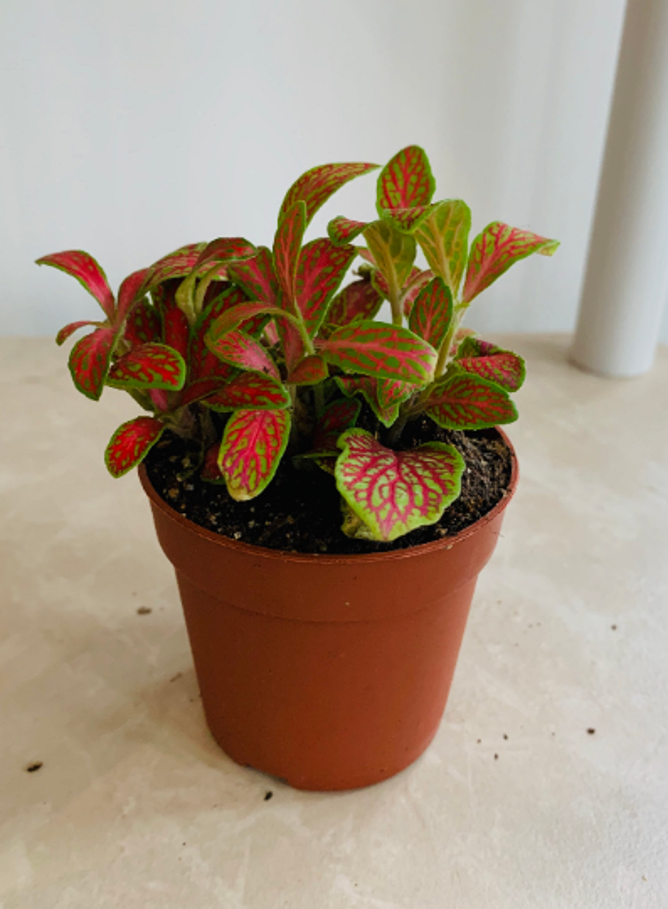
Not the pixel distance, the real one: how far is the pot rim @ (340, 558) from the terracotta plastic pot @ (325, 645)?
2.9 centimetres
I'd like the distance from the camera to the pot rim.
25.3 centimetres
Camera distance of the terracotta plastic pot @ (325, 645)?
27.1 centimetres
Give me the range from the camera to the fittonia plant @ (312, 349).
25.4 centimetres
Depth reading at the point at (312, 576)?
25.5 centimetres
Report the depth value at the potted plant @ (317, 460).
26.3 centimetres
